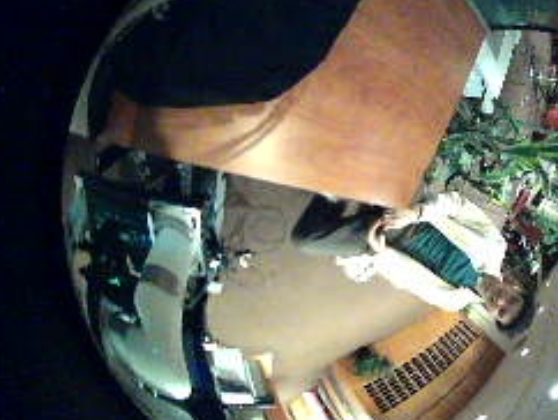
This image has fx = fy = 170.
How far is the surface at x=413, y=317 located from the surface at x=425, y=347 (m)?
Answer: 0.83
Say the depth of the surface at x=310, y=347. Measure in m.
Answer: 2.57
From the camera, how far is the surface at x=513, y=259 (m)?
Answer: 1.59
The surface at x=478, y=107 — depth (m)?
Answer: 0.28
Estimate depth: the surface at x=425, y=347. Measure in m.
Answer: 2.39
